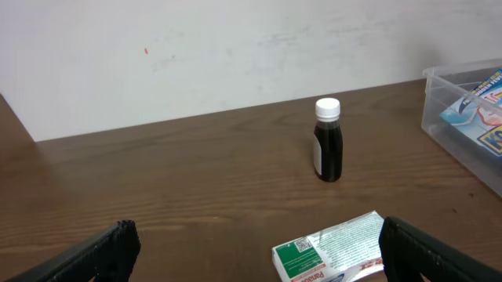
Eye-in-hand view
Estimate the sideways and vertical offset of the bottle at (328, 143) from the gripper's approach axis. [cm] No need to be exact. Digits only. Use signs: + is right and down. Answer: [10, 7]
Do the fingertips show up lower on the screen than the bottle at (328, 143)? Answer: yes
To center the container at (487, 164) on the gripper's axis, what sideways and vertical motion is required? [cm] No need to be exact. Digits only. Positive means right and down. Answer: [29, 9]
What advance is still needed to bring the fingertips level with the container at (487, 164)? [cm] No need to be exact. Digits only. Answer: 19
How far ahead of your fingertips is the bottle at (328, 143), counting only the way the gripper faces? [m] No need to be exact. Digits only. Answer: 0.22
